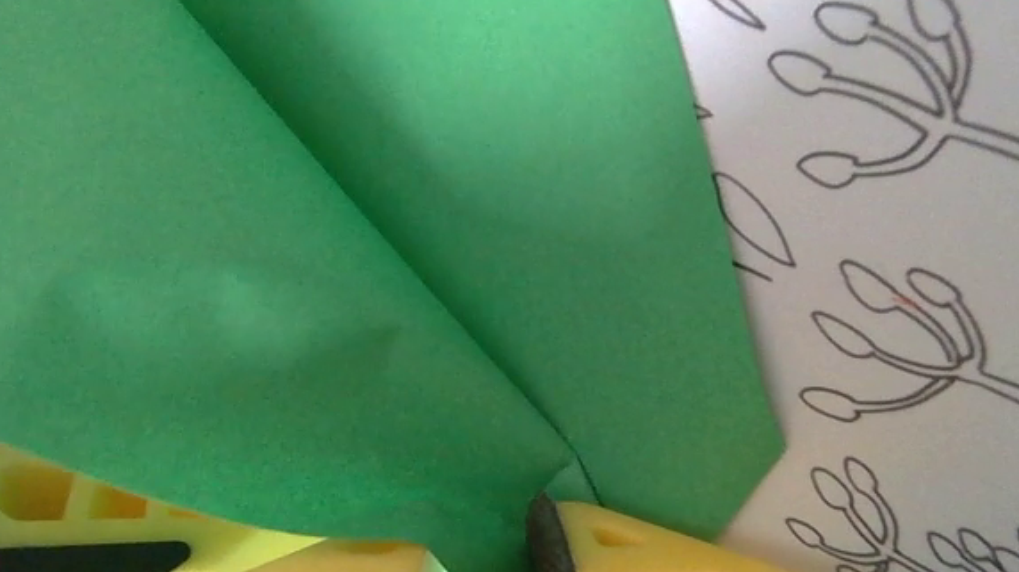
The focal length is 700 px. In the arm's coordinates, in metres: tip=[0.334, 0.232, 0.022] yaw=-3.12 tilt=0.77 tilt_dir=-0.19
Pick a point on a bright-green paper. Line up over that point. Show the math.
Bright-green paper: pixel (317, 228)
Spot straight below the gripper: (496, 537)
Gap right in the picture ≈ -0.016 m
Gap up in the picture ≈ 0.042 m
Picture right, in the arm's axes = (cos(yaw), sin(yaw)) = (cos(-3.12), sin(-3.12)) = (-1.000, -0.022)
Picture up, in the arm's axes = (-sin(yaw), cos(yaw)) = (0.022, -1.000)
Move = gap right × picture right + gap up × picture up = -0.016 × (-1.000, -0.022) + 0.042 × (0.022, -1.000) = (0.017, -0.042) m
New position = tip + move = (0.334, 0.232) + (0.017, -0.042) = (0.351, 0.190) m
Length of the move = √(0.017² + (-0.042)²) = 0.045 m
Already lined up (within 0.02 m)? 0.045 ≥ 0.02, so no
